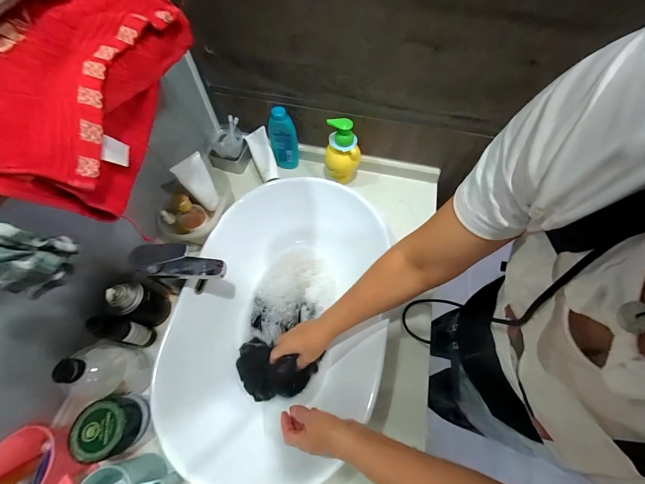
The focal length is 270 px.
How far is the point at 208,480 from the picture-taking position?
0.392 m

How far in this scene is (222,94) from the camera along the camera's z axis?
645mm

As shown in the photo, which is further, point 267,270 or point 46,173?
point 267,270

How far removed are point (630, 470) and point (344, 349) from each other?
39.4cm

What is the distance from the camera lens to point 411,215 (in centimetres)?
67.0

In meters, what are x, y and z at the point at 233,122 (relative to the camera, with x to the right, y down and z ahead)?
(-0.222, -0.299, 0.685)

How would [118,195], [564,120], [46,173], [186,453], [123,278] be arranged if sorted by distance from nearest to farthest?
1. [564,120]
2. [46,173]
3. [118,195]
4. [186,453]
5. [123,278]

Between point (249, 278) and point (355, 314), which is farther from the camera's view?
point (249, 278)

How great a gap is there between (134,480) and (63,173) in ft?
1.336

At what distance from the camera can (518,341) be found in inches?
12.22

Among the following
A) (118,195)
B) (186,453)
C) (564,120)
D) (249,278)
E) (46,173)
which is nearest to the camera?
(564,120)

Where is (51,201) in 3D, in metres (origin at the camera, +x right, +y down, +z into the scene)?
(-0.261, -0.040, 0.264)

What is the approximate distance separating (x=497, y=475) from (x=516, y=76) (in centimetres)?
104.3

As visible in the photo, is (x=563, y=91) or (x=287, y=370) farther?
(x=287, y=370)

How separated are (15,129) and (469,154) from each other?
0.741m

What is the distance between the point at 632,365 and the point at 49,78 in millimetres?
543

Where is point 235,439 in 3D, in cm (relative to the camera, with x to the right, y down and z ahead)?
(-14.5, 33.0, 45.8)

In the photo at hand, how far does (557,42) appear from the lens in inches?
16.50

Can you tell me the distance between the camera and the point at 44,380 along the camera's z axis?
0.410 m

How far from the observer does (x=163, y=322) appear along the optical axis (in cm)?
55.4

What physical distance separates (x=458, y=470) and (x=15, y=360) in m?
0.588

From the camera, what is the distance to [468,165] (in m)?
0.653

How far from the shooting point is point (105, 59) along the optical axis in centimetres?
30.5
